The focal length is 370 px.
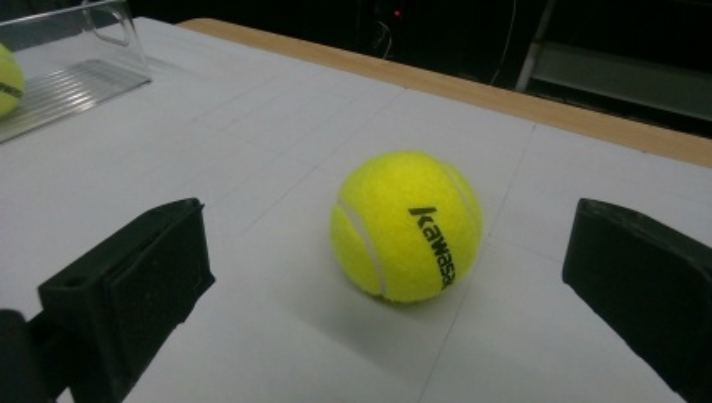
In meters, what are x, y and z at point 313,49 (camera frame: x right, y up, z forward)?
(-0.053, 0.192, 0.460)

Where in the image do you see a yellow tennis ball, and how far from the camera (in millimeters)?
(407, 227), 136 millimeters

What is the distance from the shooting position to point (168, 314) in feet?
0.237

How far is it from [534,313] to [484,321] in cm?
2.6

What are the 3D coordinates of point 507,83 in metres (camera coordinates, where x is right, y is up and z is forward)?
(0.614, 0.475, 1.463)

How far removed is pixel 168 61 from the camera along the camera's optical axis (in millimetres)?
381

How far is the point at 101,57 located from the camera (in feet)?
0.970

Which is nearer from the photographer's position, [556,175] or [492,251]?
[492,251]

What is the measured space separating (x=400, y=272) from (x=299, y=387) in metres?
0.061

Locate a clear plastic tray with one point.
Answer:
[79, 79]

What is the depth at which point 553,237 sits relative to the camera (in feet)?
0.695

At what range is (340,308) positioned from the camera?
0.172m

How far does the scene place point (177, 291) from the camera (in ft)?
0.246

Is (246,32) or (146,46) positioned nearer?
(146,46)

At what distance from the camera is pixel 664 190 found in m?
0.248

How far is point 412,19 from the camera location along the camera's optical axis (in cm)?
164.8

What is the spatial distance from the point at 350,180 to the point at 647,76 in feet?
4.867

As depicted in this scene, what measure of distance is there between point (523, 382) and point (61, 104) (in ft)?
1.190
